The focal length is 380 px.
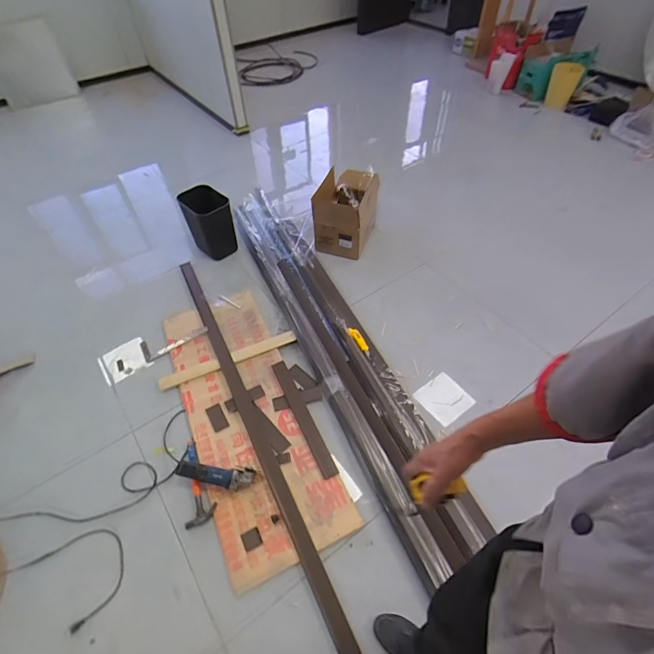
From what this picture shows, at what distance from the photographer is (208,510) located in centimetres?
133.1

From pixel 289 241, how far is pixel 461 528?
70.18 inches

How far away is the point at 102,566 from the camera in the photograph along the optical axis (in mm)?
1239

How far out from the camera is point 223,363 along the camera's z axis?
5.651 feet

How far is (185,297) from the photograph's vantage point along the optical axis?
213.6 centimetres

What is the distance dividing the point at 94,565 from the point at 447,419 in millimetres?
1342

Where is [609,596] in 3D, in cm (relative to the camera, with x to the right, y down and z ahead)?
(16.6, 15.9, 22.6)

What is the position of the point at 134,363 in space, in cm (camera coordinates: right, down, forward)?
(-90.1, 17.2, 179.1)

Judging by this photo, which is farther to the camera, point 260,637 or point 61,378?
point 61,378

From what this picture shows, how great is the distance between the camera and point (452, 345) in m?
1.762

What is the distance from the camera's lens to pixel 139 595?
118.2 cm

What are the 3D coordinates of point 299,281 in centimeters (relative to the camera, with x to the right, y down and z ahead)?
(-14.6, -24.7, 206.1)

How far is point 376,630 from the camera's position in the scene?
3.604 feet

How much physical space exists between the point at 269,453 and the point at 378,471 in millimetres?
414

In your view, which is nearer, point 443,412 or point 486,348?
point 443,412

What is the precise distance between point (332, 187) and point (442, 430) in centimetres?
152.9

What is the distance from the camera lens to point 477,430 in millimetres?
521

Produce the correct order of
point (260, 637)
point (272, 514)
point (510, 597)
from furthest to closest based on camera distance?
point (272, 514) → point (260, 637) → point (510, 597)

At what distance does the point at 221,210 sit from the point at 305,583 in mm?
1799

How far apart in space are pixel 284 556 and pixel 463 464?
0.945 m

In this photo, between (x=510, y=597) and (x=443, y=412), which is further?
(x=443, y=412)

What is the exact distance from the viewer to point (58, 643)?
1115 millimetres

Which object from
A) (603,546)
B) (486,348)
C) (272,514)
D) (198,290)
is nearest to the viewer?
(603,546)
